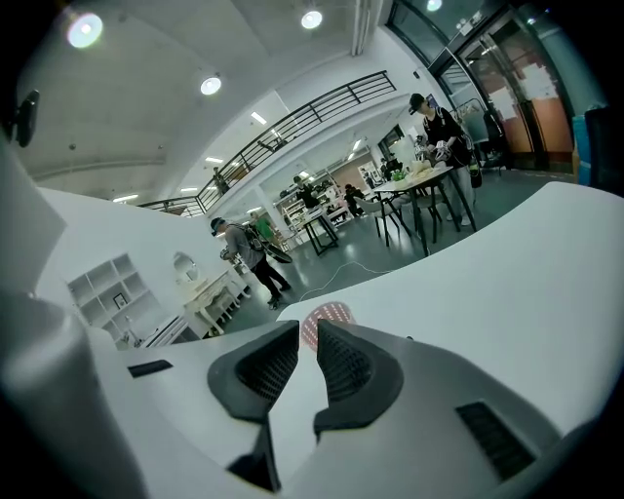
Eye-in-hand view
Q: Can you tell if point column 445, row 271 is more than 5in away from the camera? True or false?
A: True
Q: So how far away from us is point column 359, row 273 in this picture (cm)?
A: 174.8
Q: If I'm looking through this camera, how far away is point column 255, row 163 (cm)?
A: 443.0
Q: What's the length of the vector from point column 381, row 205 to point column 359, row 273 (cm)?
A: 89.5
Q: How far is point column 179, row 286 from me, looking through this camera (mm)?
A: 2029
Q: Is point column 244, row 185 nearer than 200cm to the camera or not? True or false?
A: False
